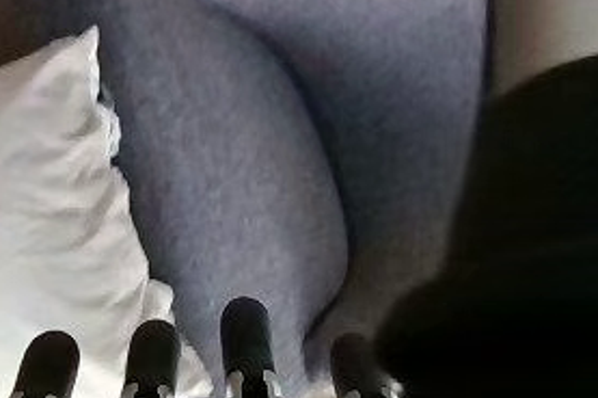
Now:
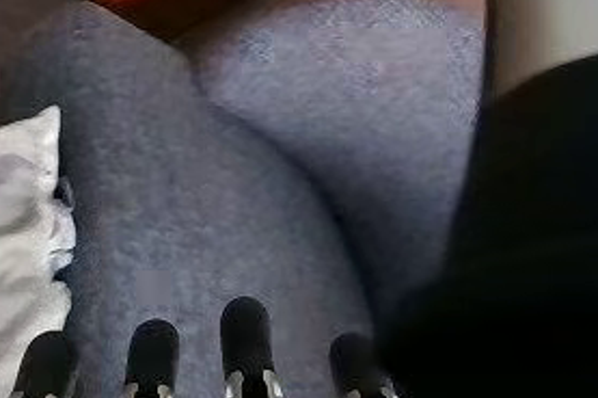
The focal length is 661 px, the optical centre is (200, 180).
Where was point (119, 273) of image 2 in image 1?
[161, 157]
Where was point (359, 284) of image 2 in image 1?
[319, 137]
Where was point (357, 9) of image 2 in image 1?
out of view
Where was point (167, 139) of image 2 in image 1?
[175, 39]
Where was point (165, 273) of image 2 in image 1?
[193, 153]
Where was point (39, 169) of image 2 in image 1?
[90, 80]
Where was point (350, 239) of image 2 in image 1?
[309, 99]
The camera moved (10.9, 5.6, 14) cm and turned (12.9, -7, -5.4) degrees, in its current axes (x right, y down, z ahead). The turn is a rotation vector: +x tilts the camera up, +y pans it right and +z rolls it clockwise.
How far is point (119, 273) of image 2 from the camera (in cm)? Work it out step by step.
Same point in image 1: (161, 157)
Lens distortion: small
With the camera's turn undone = (161, 157) rotated by (-12.9, 7, 5.4) degrees = (237, 308)
Shift in x = 237 - 119 = 118 px
Pixels from centre = 237 - 200 = 37 px
Depth = (focal length * move right - pixels from centre * move ahead) / shift = (661 * 10.9 - 37 * 14) / 118 = (7204.9 - 518) / 118 = 6686.9 / 118 = 56.7 cm
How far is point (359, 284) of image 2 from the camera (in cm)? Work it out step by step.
Same point in image 1: (319, 137)
Lens distortion: small
With the camera's turn undone = (319, 137) rotated by (-12.9, 7, 5.4) degrees = (404, 304)
Shift in x = 404 - 359 = 45 px
Pixels from centre = 404 - 200 = 204 px
Depth = (focal length * move right - pixels from centre * move ahead) / shift = (661 * 10.9 - 204 * 14) / 45 = (7204.9 - 2856) / 45 = 4348.9 / 45 = 96.6 cm
